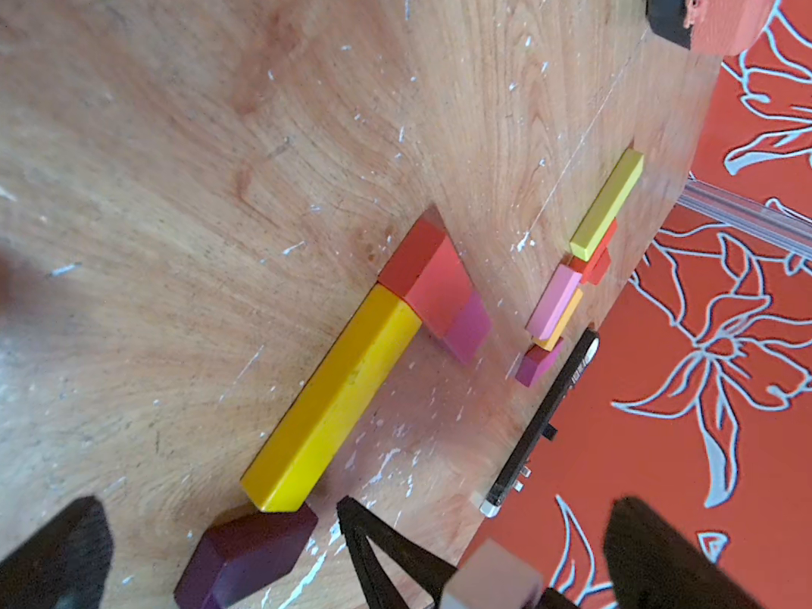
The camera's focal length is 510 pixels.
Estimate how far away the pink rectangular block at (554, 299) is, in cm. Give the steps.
Real span ~ 6.3 cm
Edge pixels: (533, 339), (572, 268)
Span in pixels = sqrt((572 - 533)**2 + (339 - 268)**2) = 81 px
Depth = focal length * real span / span in pixels = 510 * 6.3 / 81 = 39.7 cm
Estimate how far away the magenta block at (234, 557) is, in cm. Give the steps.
Real span ~ 6.3 cm
Edge pixels: (174, 592), (314, 513)
Span in pixels = sqrt((314 - 174)**2 + (592 - 513)**2) = 161 px
Depth = focal length * real span / span in pixels = 510 * 6.3 / 161 = 20.0 cm
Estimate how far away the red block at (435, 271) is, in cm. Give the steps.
Real span ~ 2.9 cm
Edge pixels: (411, 307), (454, 246)
Span in pixels = sqrt((454 - 411)**2 + (307 - 246)**2) = 75 px
Depth = focal length * real span / span in pixels = 510 * 2.9 / 75 = 19.7 cm
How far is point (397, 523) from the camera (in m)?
0.396
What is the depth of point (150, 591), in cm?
17.9
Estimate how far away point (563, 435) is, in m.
0.823
